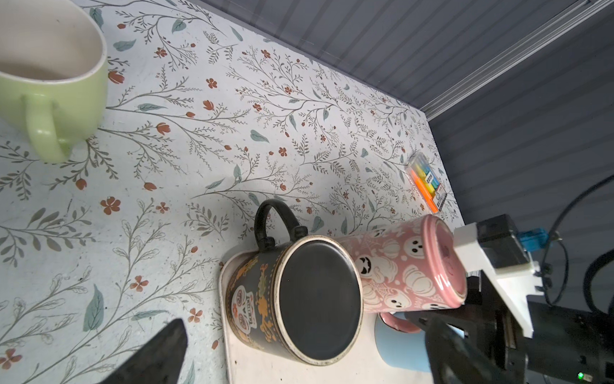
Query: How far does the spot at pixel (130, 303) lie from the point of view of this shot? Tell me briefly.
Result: Somewhere near 22.6 centimeters.
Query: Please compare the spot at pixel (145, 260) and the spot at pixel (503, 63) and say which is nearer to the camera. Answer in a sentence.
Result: I'd say the spot at pixel (145, 260).
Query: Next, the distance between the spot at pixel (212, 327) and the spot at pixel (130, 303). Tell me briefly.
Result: Estimated: 8.3 centimeters.
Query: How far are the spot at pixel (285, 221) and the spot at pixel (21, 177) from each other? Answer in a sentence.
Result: It comes to 23.8 centimeters.
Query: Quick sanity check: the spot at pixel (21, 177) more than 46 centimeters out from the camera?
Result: no
